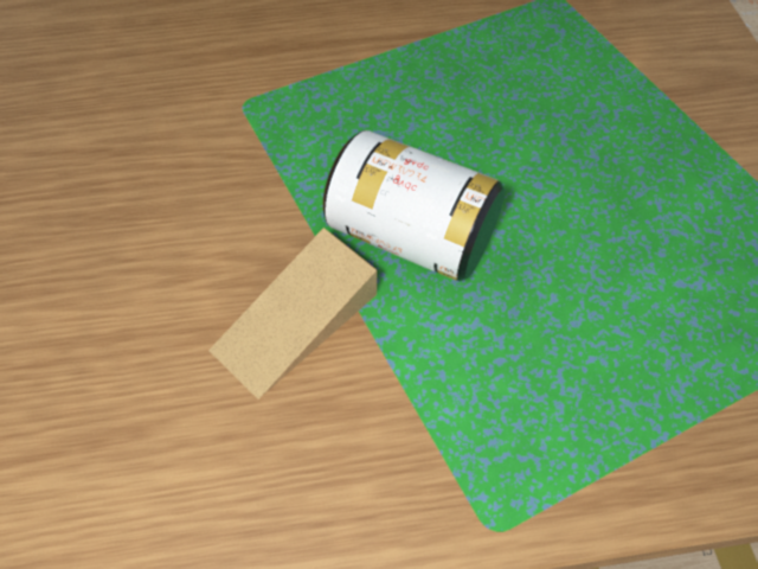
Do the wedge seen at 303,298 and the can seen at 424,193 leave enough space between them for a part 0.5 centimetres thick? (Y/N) Y
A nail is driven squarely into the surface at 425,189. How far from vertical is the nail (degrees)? 17 degrees
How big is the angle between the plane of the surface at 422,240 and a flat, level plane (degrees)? 68 degrees
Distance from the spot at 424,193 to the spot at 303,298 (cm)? 10.7 centimetres
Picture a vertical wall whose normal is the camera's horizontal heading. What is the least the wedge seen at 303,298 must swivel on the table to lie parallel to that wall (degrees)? 46 degrees
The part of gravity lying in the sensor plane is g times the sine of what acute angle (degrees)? 33 degrees
